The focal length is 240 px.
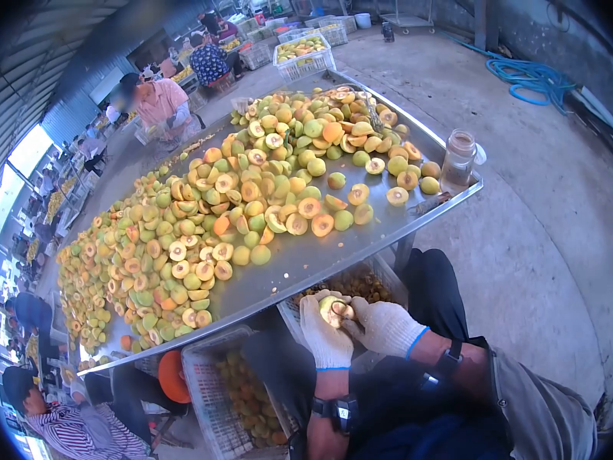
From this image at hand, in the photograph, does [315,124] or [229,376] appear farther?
[229,376]

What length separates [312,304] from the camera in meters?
0.391

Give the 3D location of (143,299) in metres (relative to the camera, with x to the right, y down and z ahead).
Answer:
(-0.533, 0.221, 0.613)

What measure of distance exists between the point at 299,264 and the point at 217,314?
0.322 m

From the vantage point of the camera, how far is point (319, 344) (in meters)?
0.351

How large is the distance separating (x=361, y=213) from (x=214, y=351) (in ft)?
2.881

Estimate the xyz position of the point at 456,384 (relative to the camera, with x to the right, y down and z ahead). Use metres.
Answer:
(0.255, 0.259, 0.273)

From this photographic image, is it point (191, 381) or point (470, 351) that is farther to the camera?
point (191, 381)

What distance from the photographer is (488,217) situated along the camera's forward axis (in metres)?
0.969

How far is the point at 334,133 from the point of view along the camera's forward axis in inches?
30.24

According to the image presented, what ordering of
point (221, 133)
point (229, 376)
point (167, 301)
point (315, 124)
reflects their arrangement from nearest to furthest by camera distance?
point (167, 301), point (315, 124), point (229, 376), point (221, 133)

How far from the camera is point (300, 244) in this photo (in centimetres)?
70.0

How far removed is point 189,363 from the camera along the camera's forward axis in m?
0.733

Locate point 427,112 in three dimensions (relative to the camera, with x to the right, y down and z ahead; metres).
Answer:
(0.902, -0.886, 1.442)

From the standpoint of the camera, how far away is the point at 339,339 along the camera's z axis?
1.200 feet

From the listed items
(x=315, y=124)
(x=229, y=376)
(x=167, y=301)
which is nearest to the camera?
(x=167, y=301)

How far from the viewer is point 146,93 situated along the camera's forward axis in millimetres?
1282

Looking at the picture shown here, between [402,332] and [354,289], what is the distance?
21.42 inches

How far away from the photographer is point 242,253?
0.720 meters

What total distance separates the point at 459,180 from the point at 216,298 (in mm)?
832

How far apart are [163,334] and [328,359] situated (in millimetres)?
562

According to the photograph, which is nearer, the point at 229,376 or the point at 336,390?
the point at 336,390

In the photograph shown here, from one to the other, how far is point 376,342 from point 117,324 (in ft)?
3.815
